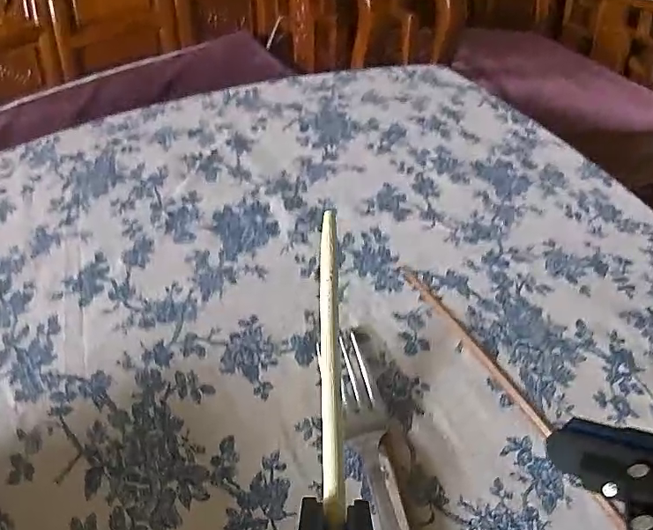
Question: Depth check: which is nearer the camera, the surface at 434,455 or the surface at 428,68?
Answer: surface at 434,455

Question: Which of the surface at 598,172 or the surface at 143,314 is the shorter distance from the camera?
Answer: surface at 143,314

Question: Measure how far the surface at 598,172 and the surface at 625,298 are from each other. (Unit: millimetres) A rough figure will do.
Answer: 197

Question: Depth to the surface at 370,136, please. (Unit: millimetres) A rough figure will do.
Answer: 510

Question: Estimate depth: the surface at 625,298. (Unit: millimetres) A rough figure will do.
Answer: 342

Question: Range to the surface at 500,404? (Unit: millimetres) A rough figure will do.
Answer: 271

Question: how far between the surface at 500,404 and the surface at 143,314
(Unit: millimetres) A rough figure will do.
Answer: 217

